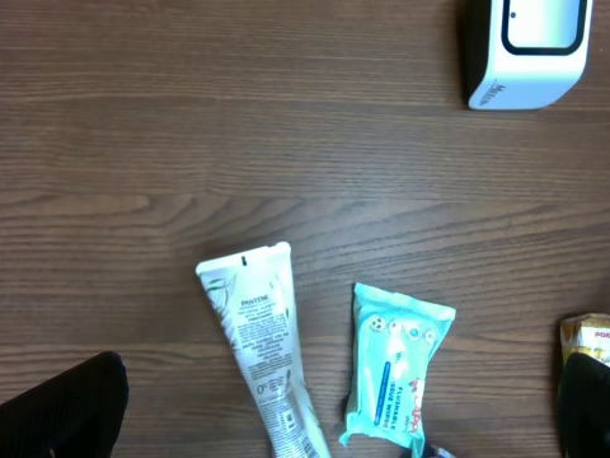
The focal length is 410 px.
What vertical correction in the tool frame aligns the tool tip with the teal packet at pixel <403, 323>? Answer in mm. Down: 150 millimetres.
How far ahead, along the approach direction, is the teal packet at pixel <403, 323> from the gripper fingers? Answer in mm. 205 millimetres.
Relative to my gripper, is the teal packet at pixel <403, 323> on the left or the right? Right.
